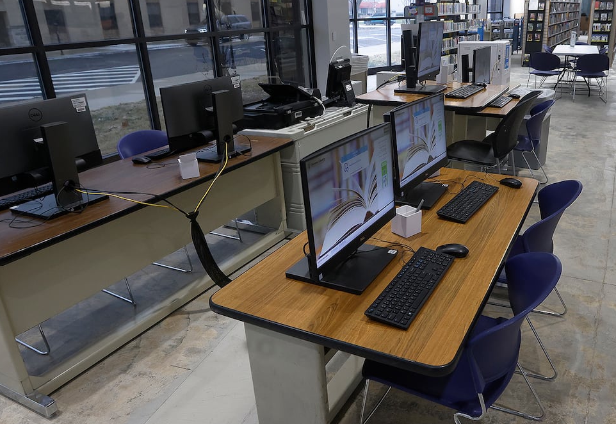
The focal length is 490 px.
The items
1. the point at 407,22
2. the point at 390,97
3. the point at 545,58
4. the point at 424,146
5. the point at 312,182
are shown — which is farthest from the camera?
the point at 407,22

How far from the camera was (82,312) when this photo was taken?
338 cm

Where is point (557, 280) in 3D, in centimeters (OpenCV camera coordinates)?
(84, 23, 156)

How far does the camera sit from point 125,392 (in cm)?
268

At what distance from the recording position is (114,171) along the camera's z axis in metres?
3.42

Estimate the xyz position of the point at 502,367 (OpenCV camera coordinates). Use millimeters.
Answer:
(697, 557, 1695)

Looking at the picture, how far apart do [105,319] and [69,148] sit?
3.68ft

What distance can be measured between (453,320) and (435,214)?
0.85 m

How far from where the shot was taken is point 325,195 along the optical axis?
1673 millimetres

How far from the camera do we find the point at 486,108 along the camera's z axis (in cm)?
443

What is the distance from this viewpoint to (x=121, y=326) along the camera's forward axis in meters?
3.09

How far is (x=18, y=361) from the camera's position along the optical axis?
2.64 meters

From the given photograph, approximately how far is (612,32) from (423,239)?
49.7 ft

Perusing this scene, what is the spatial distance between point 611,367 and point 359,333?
1.68m

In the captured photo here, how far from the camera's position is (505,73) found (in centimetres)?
607

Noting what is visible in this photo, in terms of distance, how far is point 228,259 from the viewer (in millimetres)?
3788

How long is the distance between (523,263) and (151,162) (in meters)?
2.56

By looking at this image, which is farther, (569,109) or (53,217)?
(569,109)

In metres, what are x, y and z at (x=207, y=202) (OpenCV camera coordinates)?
(-0.65, -0.07, 3.46)

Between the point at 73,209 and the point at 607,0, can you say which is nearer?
the point at 73,209

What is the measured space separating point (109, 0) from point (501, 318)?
5.74m

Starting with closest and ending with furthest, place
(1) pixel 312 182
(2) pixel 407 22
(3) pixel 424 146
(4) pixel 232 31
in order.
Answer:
(1) pixel 312 182, (3) pixel 424 146, (4) pixel 232 31, (2) pixel 407 22

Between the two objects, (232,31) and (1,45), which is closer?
(1,45)
